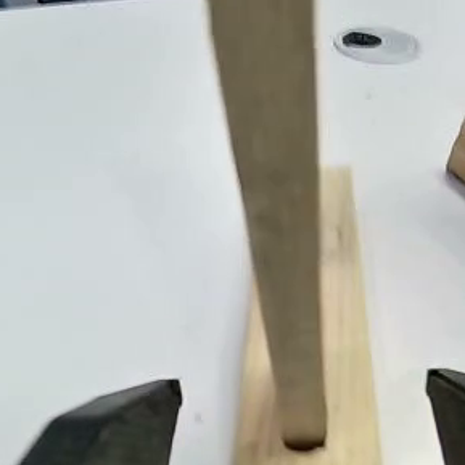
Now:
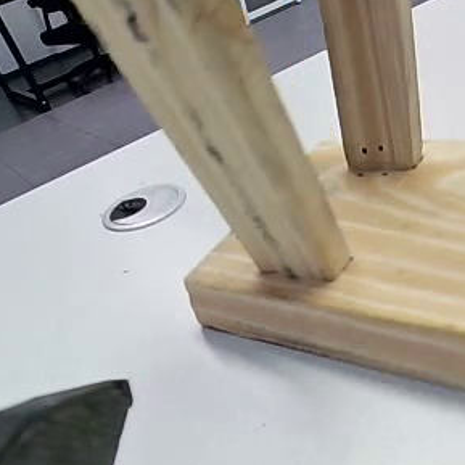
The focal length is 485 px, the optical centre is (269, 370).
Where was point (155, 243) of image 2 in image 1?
[391, 82]
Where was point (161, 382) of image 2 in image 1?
[411, 204]
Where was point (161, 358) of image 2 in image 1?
[408, 184]
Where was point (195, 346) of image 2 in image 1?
[436, 184]
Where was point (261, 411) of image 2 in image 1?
out of view
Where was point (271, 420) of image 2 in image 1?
out of view
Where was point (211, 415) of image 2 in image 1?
out of view
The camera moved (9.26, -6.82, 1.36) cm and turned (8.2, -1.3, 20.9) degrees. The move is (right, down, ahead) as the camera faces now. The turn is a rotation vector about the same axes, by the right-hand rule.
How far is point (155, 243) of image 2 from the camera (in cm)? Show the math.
Same point in image 1: (391, 82)
Lens distortion: small
With the camera's turn undone = (391, 82) rotated by (-8.2, 1.3, -20.9) degrees = (302, 143)
Parallax in x = 302 - 155 = 147 px
Pixels from centre = 302 - 269 = 33 px
Depth = (focal length * move right - pixels from centre * move ahead) / parallax = (485 * 9.26 - 33 * 1.36) / 147 = (4491.1 - 44.88) / 147 = 4446.22 / 147 = 30.2 cm
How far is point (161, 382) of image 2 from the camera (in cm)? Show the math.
Same point in image 1: (411, 204)
Lens distortion: small
With the camera's turn undone = (411, 204) rotated by (-8.2, 1.3, -20.9) degrees = (362, 237)
Parallax in x = 362 - 161 = 201 px
Pixels from centre = 362 - 269 = 93 px
Depth = (focal length * move right - pixels from centre * move ahead) / parallax = (485 * 9.26 - 93 * 1.36) / 201 = (4491.1 - 126.48) / 201 = 4364.62 / 201 = 21.7 cm
